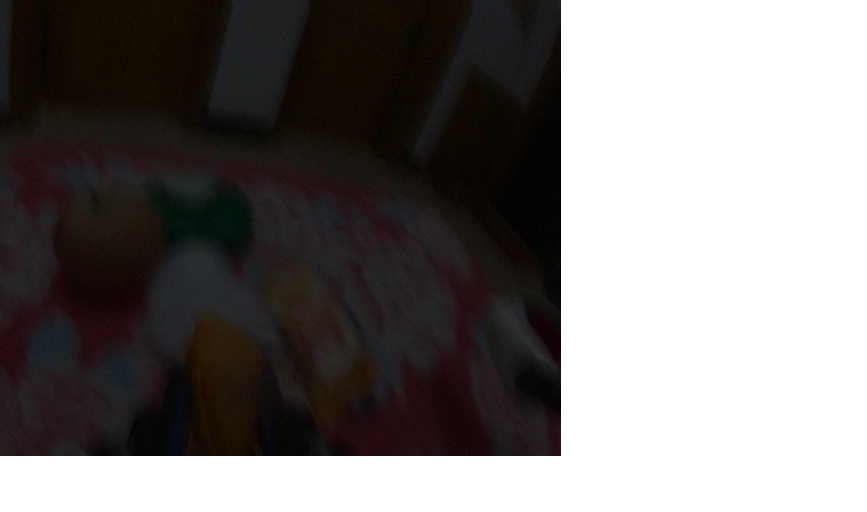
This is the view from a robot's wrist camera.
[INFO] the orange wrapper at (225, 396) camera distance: 99 mm
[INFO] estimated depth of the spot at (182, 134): 1786 mm
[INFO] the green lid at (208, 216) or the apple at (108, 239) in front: The apple
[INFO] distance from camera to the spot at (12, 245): 212 mm
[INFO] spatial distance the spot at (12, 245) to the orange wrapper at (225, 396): 216 mm
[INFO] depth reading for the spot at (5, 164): 1170 mm
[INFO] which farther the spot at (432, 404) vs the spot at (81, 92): The spot at (81, 92)
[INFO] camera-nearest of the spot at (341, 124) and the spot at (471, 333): The spot at (471, 333)
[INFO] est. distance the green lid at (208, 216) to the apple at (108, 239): 97 mm
